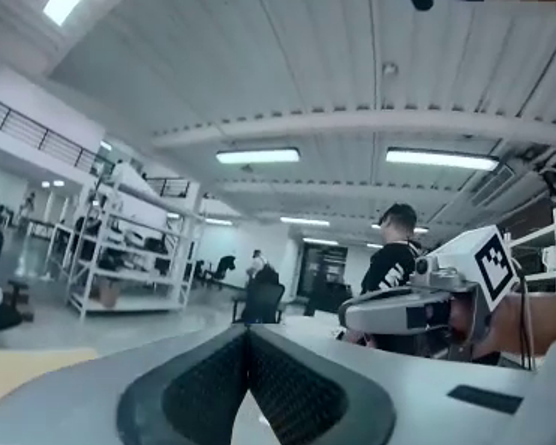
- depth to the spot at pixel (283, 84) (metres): 1.97
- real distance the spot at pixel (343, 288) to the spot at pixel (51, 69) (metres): 4.44
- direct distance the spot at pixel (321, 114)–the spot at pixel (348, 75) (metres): 0.57
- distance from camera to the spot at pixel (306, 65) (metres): 1.70
